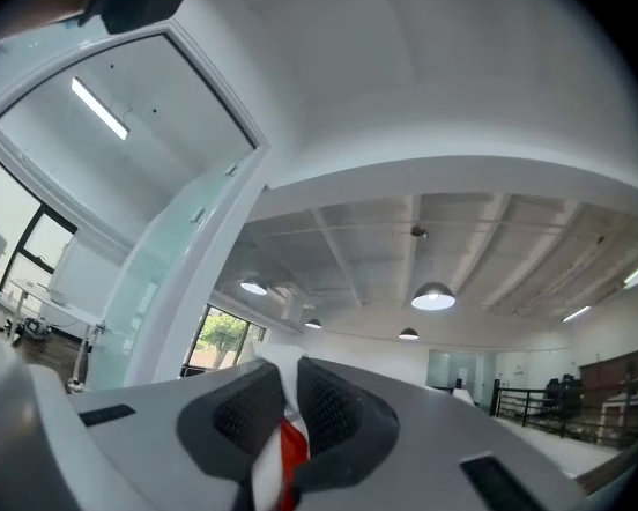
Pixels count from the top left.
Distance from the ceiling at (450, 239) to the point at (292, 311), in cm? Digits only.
359.0

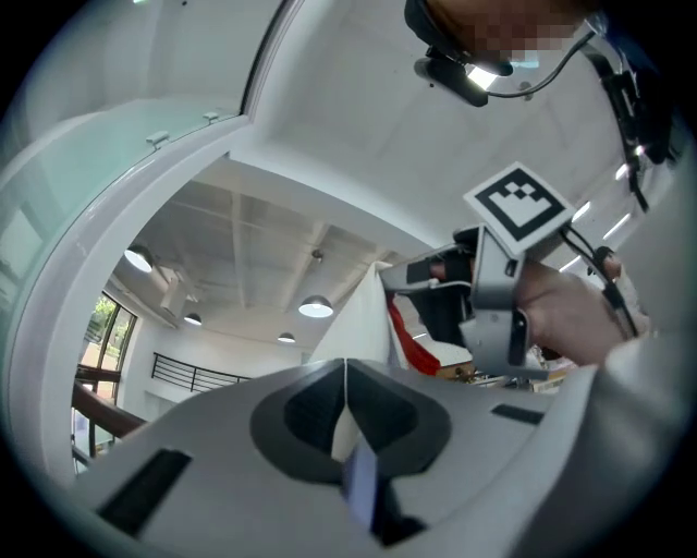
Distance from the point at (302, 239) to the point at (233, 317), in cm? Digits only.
395.0

